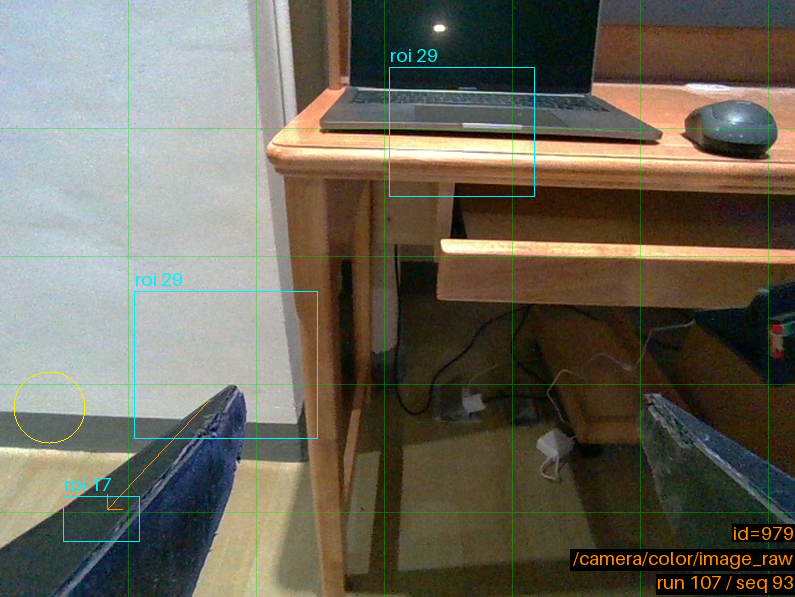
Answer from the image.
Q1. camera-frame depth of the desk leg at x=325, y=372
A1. 53.6 centimetres

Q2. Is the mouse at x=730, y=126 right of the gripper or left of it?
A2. right

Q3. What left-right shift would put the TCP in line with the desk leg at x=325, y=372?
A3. left 8.5 centimetres

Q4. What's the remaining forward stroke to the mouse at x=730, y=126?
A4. 34.9 centimetres

